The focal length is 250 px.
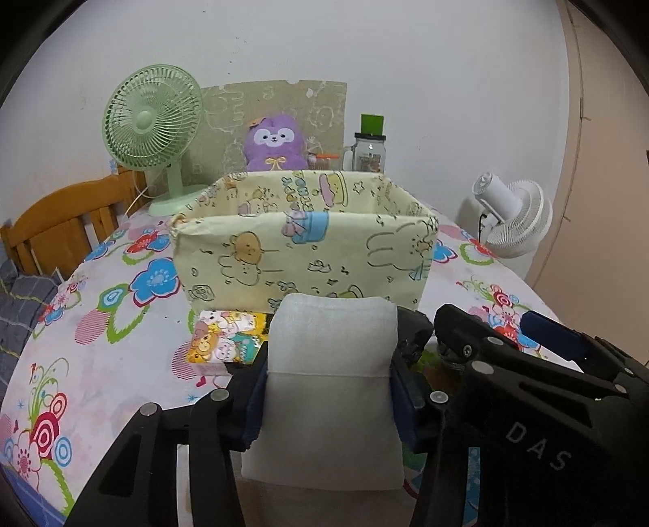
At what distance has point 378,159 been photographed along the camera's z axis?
1.608ft

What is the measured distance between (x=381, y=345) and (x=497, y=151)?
3.078 feet

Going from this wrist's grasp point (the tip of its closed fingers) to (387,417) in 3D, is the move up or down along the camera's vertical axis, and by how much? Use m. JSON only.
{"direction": "down", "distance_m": 0.017}

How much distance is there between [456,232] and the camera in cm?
38.9

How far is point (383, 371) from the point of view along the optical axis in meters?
0.091

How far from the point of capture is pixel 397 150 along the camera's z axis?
0.615m

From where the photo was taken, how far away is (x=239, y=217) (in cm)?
14.3

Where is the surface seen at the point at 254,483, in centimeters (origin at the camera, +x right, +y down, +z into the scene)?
(-4.1, 11.3, 10.2)

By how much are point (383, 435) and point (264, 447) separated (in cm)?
4.7

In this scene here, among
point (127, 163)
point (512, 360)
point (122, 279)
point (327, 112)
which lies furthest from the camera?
point (327, 112)

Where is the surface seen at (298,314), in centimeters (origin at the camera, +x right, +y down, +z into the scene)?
(-1.1, 1.3, 9.8)

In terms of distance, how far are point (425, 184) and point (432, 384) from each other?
2.271ft

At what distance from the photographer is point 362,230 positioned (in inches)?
6.05

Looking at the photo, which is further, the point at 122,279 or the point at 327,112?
the point at 327,112

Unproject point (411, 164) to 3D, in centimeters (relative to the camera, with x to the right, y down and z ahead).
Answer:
(24.8, -34.8, 64.7)

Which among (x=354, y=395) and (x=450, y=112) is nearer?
(x=354, y=395)

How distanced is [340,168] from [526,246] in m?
0.576

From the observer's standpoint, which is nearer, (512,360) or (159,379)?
(512,360)

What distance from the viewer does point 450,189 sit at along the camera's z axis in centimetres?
71.3

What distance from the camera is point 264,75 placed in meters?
0.436

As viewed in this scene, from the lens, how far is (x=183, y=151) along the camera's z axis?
0.365 meters

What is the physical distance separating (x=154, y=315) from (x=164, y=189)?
1.689 feet

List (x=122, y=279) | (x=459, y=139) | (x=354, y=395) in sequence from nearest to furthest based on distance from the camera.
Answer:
(x=354, y=395), (x=122, y=279), (x=459, y=139)

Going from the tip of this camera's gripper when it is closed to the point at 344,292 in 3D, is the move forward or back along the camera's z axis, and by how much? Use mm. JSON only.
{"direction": "forward", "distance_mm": 53}

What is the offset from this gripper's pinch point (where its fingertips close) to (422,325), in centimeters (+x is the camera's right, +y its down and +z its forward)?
(6.0, -0.8, 1.6)

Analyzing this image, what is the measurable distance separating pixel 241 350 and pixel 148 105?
43.7 centimetres

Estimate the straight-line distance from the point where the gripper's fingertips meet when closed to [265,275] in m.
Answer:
0.069
